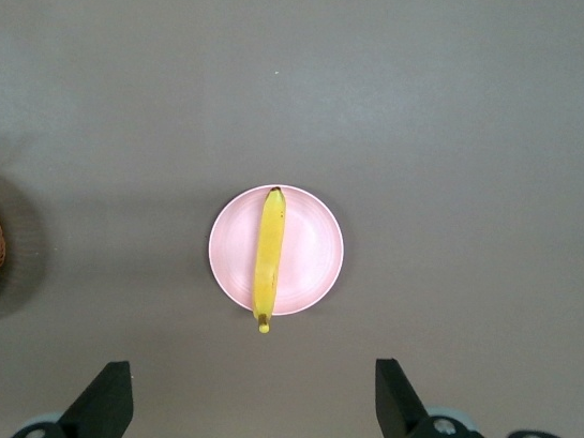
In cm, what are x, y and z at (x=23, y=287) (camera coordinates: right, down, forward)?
(-42.2, 10.8, 63.4)

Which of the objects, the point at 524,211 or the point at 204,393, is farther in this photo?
the point at 204,393

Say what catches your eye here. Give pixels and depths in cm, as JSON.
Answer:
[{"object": "banana", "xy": [268, 253], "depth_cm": 59.6}, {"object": "pink plate", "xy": [311, 247], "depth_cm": 62.4}]

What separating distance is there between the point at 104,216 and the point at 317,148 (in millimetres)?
336

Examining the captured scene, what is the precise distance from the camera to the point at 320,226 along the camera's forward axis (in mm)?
615

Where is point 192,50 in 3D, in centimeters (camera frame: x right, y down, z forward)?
(-14.1, -23.7, 57.8)

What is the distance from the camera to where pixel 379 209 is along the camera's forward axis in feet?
2.052

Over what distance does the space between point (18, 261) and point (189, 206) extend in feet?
0.927

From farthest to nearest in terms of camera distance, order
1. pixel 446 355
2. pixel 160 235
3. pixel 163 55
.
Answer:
1. pixel 446 355
2. pixel 160 235
3. pixel 163 55

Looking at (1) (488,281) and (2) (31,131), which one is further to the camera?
(1) (488,281)

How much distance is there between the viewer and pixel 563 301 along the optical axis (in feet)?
2.160

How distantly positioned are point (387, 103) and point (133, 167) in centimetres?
38.2

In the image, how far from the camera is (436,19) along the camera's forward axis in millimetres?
578

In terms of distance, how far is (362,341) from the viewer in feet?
2.177

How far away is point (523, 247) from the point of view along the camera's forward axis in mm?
641

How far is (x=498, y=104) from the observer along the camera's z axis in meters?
0.601

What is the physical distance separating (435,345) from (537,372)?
0.580 ft

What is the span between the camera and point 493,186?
2.043ft
